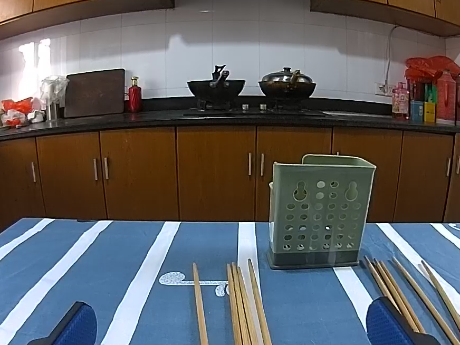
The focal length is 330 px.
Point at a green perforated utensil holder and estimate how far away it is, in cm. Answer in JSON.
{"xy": [318, 196], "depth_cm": 39.6}
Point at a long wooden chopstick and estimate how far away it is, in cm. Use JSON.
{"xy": [233, 303], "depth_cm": 34.6}
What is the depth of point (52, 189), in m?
1.528
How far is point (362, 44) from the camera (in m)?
1.890
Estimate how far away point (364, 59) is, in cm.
192.3
